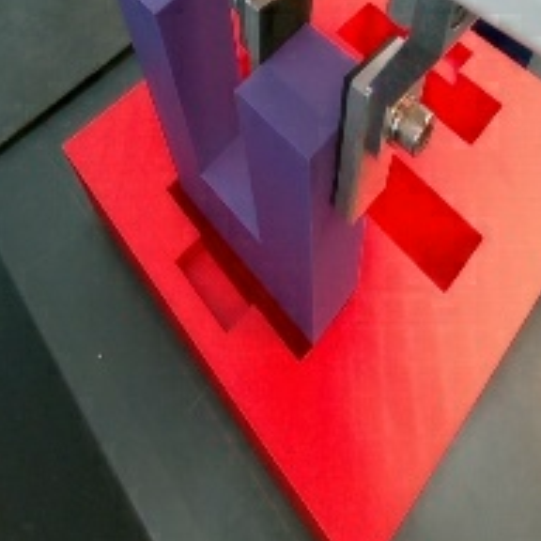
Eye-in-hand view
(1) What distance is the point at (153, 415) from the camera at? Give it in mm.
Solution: 249 mm
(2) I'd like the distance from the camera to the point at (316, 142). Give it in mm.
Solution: 120 mm
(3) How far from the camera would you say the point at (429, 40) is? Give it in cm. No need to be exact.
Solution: 10 cm
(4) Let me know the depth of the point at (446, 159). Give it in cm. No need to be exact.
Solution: 24 cm
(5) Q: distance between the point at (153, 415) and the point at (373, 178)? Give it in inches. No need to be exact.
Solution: 7 in
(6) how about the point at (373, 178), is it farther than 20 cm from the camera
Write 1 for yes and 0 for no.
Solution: 0
